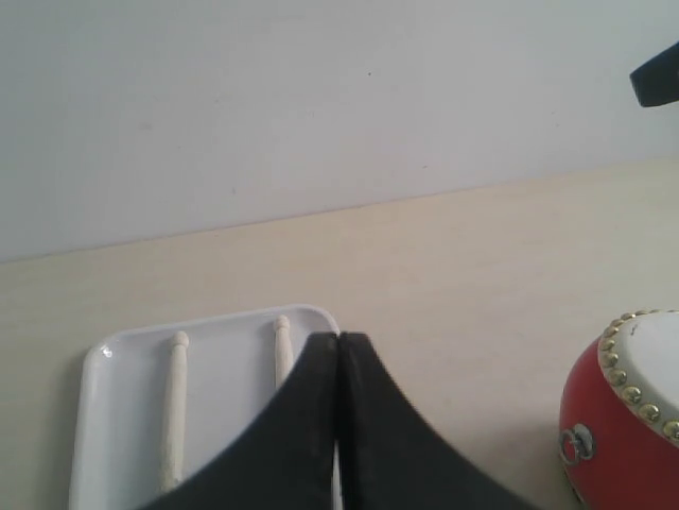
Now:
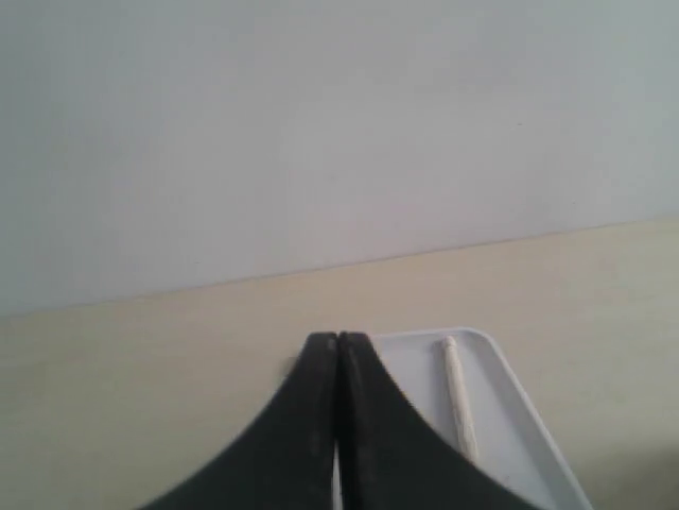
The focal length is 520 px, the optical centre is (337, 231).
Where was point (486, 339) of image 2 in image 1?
[323, 316]
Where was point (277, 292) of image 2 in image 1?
[74, 273]
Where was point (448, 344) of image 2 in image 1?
[280, 325]
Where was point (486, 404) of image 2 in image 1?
hidden
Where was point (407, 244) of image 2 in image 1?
[243, 212]
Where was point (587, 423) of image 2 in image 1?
[424, 403]
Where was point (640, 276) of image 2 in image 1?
[481, 242]
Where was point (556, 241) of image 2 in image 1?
[403, 208]
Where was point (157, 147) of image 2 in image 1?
out of view
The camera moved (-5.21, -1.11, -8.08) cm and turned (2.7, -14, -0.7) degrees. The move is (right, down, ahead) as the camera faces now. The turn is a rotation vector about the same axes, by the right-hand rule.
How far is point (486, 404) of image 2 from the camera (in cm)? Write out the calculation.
Match in image 1: hidden, so can't triangulate
Depth by eye ~ 46.9 cm
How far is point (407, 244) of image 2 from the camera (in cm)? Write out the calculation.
Match in image 1: (243, 212)
Lens distortion: small
Corrected for the turn = (243, 212) rotated by (-2.7, 14, 0.7) degrees = (371, 236)
Parallax in x = 371 - 407 = -36 px
Pixels from centre = 371 - 337 = 34 px
Depth = (focal length * move right - pixels from centre * move ahead) / parallax = (520 * (-5.21) - 34 * (-8.08)) / (-36) = (-2709.2 - (-274.72)) / (-36) = -2434.48 / (-36) = 67.6 cm
